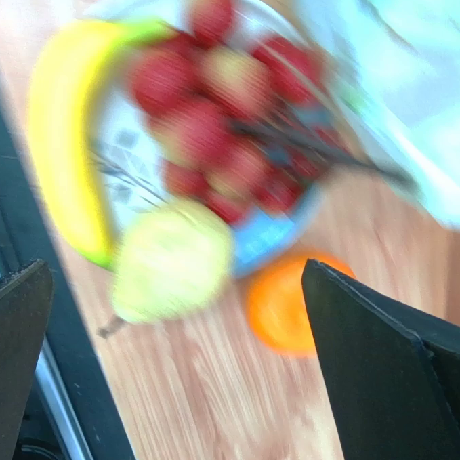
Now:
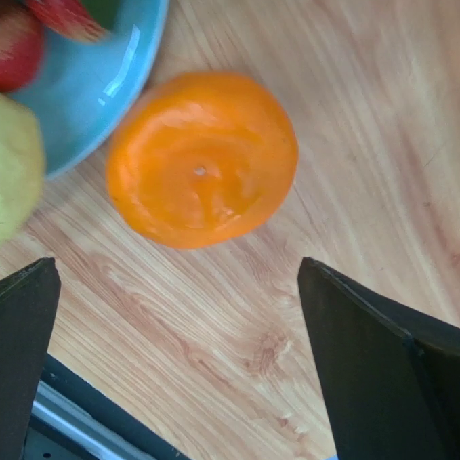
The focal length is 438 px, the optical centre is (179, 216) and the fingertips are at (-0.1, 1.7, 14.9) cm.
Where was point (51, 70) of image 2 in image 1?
[243, 225]
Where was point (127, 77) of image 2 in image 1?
[277, 243]
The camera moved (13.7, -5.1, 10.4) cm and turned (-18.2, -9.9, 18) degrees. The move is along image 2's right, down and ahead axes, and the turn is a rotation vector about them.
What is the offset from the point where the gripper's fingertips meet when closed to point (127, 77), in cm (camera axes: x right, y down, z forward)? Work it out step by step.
Match in image 1: (277, 243)
Lens distortion: small
Without the rotation = (277, 243) rotated by (18.2, 9.9, -18) degrees = (347, 52)
Shift in x = 347 - 127 = 220 px
Pixels from centre = 347 - 179 = 168 px
Depth = (focal length * move right - pixels from centre * move ahead) / shift = (438 * 13.7 - 168 * 10.4) / 220 = (6000.6 - 1747.2) / 220 = 4253.4 / 220 = 19.3 cm
Right of the camera = (x - centre x) * depth / focal length = (127 - 179) * 19.3 / 438 = -2.3 cm
Down from the camera = (y - centre y) * depth / focal length = (77 - 216) * 19.3 / 438 = -6.1 cm
Offset = (right, down, depth) - fingertips = (-2.3, -6.1, 19.3) - (-0.1, 1.7, 14.9) = (-2.2, -7.8, 4.4) cm
If I closed now, would that point be between the fingertips? no
